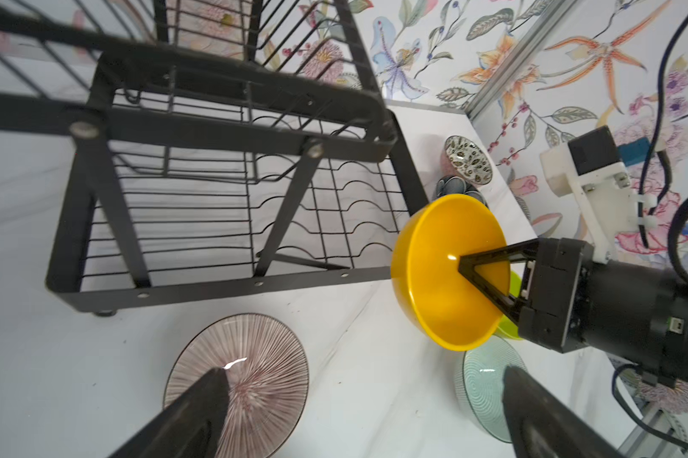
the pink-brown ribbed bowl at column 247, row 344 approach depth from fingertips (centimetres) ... 14.6
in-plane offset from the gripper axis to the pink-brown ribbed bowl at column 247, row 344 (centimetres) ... 11.6 to the left, then 14.1 down
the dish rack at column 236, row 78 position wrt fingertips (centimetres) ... 5.1 to the left, then 8.5 up, then 6.9 forward
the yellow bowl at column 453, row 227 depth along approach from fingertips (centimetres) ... 17.0
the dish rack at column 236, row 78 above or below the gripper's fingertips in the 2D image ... above
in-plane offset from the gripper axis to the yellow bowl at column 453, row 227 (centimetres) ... 8.3 to the right, then 3.2 down
